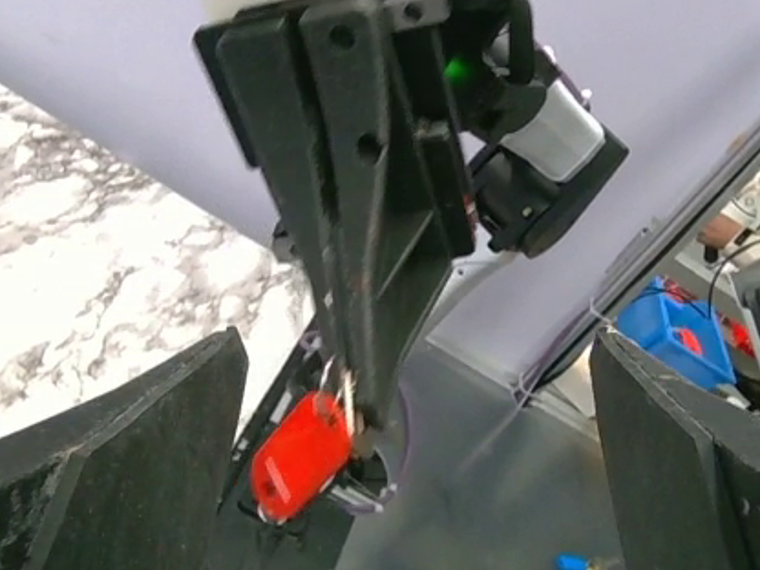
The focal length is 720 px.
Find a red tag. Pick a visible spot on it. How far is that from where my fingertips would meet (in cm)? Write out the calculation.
Where the fingertips would meet: pixel (416, 351), depth: about 14.9 cm
Red tag: pixel (306, 452), depth: about 19.7 cm
Ahead = object depth - fingertip depth = 19.7 - 14.9 = 4.8 cm
Right of the fingertips: about -3.3 cm
Down from the fingertips: about 3.4 cm
Distance = sqrt(ahead^2 + right^2 + down^2) = sqrt(4.8^2 + (-3.3)^2 + 3.4^2) = 6.7 cm
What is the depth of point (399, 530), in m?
0.762
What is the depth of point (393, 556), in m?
0.737
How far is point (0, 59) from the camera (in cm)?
93.8
